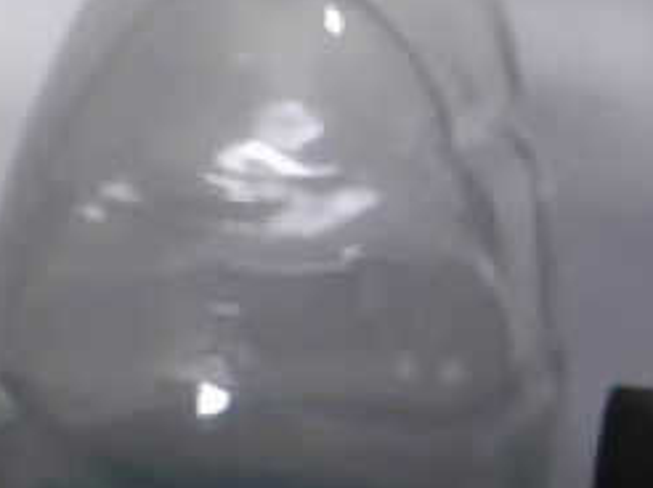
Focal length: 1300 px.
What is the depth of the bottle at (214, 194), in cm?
15.6
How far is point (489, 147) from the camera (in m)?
0.153
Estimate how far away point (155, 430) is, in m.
0.155
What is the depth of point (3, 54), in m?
0.158
